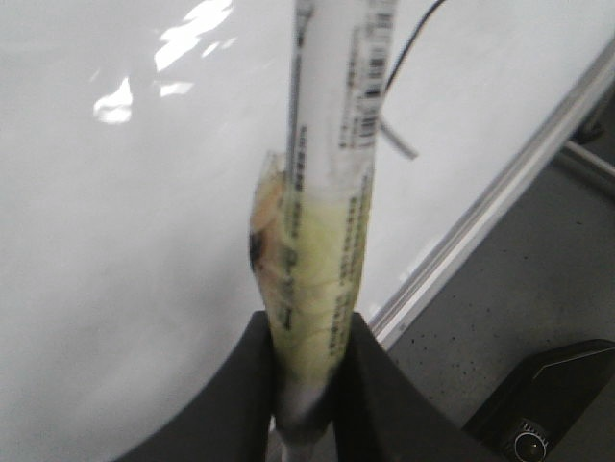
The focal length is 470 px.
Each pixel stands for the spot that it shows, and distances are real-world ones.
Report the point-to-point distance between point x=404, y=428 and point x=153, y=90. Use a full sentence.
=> The 3D distance between point x=404, y=428 and point x=153, y=90 comes to 13.8cm.
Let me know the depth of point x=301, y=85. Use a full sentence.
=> Looking through the camera, point x=301, y=85 is about 7.1cm away.
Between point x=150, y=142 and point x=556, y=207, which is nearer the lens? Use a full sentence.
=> Weighing point x=556, y=207 against point x=150, y=142 for camera distance, the nearer is point x=150, y=142.
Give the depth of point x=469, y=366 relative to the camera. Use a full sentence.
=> From the lens, point x=469, y=366 is about 100.6cm away.
